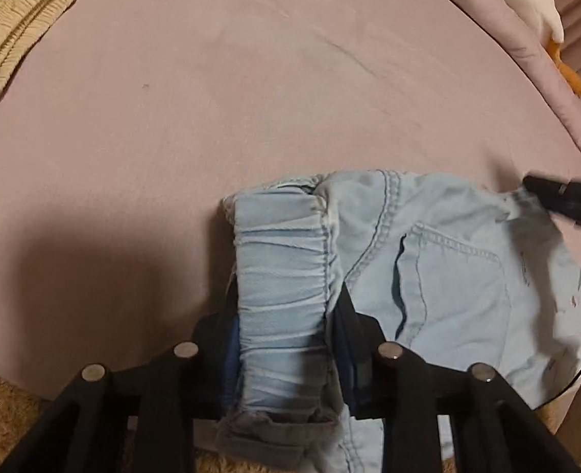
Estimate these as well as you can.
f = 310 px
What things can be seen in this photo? A light blue denim garment, a pink fabric surface, black gripper fingers, a knitted yellowish item at the top left, and a white and orange object at the top right.
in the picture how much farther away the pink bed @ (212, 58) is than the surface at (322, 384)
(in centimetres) ~6.0 centimeters.
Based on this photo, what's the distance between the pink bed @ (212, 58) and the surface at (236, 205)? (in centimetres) ~10.4 centimeters.
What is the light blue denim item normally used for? Wearing as clothing
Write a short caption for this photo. A gripper reaches down to a piece of light blue denim clothing on a pink surface.
